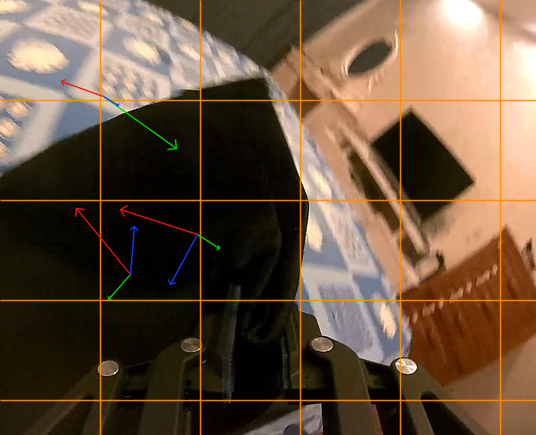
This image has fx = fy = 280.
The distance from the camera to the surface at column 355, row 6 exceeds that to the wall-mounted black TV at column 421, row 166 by 83 cm.
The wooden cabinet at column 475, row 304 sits 110 cm from the camera.
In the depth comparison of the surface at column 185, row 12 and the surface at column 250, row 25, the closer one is the surface at column 185, row 12.
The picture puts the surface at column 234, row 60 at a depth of 126 cm.
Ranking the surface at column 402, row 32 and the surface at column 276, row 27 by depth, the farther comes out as the surface at column 276, row 27.
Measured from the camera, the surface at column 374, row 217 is 183 cm away.
